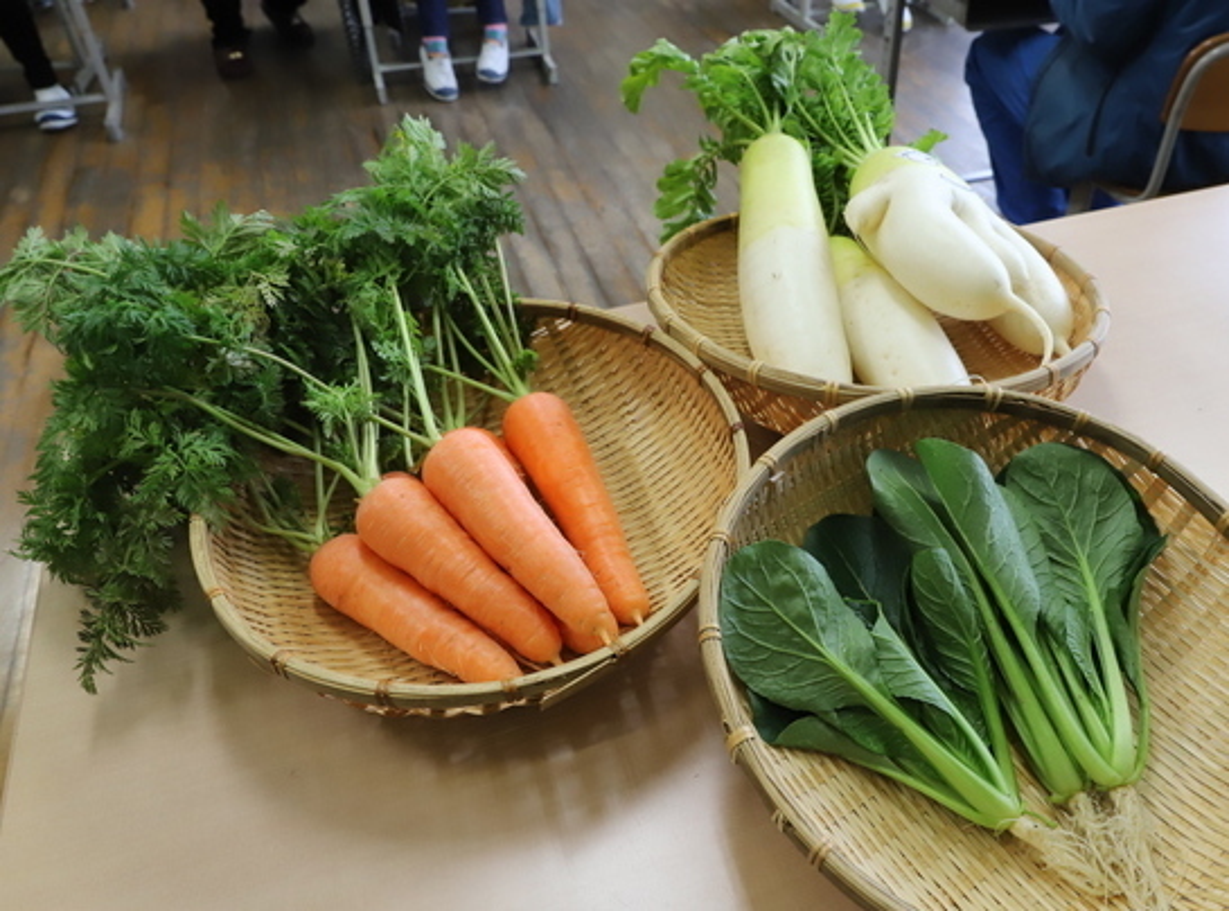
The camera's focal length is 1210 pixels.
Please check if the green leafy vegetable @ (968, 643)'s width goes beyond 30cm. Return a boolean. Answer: false
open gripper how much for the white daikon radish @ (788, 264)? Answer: 7.3cm
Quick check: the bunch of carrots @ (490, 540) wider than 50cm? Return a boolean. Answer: false
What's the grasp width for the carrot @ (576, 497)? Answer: 4.2cm
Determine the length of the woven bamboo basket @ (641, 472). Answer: 37.0cm
